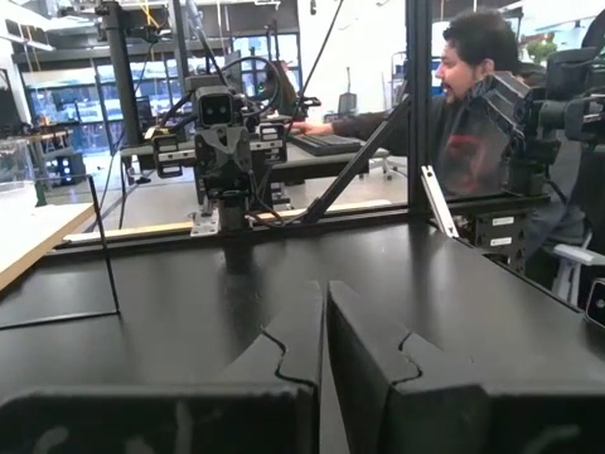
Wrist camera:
1. Based on this photo, what's the distance between the spot at 299,179 and the spot at 430,134 in mm?
528 mm.
2. Based on this photo, what's the distance between the spot at 537,353 and the spot at 286,242 in mm?
435 mm.
3. Based on this photo, what's the distance between the spot at 274,22 and the spot at 228,329 in mm?
4510 mm.
4. Figure out the depth difference between the spot at 286,242 and the closer spot at 228,329
Use mm.
266 mm.
5. What's the camera depth reading for the spot at 274,22 in mm?
4340 mm.
